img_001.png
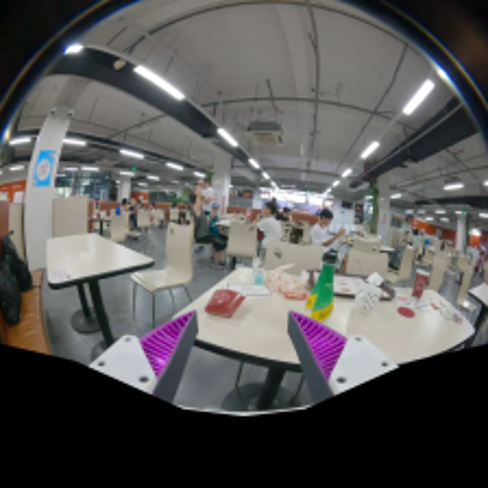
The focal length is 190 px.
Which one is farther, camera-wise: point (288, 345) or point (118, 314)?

That's point (118, 314).

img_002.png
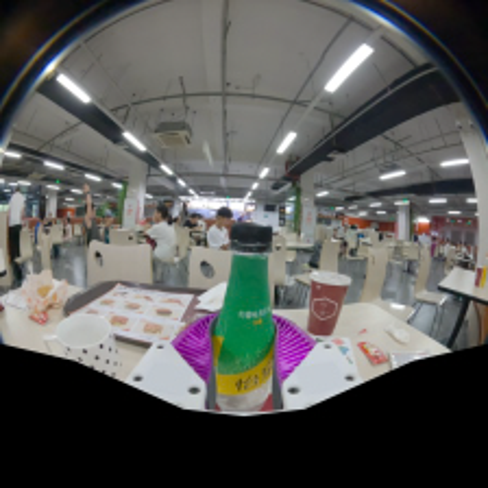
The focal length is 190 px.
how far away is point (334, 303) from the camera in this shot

Maybe 0.3 m.

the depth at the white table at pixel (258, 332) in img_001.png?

Roughly 0.4 m from the viewpoint.

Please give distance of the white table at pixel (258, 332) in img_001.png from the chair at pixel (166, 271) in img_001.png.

About 1.4 m, straight-line.

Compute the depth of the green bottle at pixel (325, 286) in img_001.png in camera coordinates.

I'd say 0.4 m.

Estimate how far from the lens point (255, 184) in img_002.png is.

Estimated at 7.6 m.

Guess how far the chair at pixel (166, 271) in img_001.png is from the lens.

1.6 m, roughly.

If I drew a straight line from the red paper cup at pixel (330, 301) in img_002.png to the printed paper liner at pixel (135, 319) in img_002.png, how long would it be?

They're about 0.4 m apart.

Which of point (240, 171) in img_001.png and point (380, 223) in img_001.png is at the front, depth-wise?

Should be point (380, 223) in img_001.png.

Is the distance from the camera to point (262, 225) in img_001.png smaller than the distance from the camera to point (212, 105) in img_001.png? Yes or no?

yes

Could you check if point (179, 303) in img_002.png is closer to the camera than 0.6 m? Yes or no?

yes

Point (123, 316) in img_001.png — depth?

Somewhere near 1.4 m.

